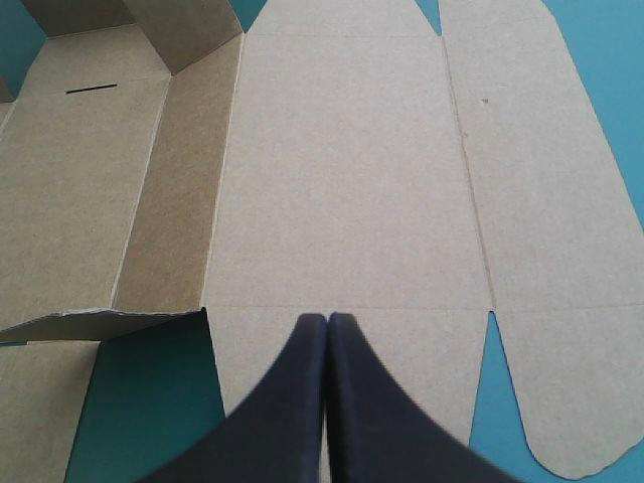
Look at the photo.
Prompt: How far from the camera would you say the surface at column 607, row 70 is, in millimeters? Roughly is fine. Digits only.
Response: 339

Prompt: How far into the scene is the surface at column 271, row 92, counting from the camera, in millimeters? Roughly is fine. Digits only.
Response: 349

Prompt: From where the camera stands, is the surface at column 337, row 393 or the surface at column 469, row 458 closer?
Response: surface at column 469, row 458

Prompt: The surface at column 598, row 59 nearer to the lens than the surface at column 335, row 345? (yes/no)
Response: no

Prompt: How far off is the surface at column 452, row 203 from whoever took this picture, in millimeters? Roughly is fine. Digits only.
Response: 288

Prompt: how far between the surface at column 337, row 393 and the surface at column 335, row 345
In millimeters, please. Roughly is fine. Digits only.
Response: 13

